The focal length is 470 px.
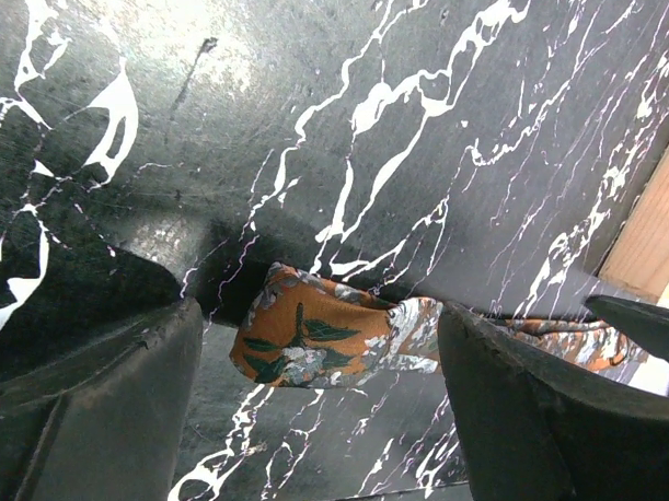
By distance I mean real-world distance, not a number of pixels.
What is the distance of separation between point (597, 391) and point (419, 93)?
0.442 feet

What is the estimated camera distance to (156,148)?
128 millimetres

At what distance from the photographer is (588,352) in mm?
457

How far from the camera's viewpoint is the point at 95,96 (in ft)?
0.372

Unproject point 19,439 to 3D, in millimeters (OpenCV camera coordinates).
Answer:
(-41, 25, 60)

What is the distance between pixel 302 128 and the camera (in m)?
0.155

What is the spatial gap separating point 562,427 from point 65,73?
0.405 ft

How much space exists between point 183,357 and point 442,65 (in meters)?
0.143

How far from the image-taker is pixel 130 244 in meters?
0.134

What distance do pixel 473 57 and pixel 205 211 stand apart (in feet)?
0.417

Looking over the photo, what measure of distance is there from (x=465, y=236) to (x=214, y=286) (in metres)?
0.142

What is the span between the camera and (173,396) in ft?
0.394

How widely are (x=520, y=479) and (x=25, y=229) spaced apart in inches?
4.90

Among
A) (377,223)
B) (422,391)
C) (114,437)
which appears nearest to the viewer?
(114,437)

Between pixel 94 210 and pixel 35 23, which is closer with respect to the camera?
pixel 35 23

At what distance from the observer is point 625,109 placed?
0.308 metres

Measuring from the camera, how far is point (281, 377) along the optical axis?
0.149m

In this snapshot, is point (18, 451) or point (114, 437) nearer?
point (18, 451)

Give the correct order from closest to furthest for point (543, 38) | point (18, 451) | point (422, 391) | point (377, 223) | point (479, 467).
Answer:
point (18, 451)
point (479, 467)
point (377, 223)
point (543, 38)
point (422, 391)

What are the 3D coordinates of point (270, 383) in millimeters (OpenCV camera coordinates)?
(-20, 43, 151)

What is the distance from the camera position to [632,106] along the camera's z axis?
31.3 centimetres

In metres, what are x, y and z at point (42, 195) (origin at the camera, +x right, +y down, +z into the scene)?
(-0.072, -0.014, 0.115)

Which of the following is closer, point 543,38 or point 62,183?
point 62,183
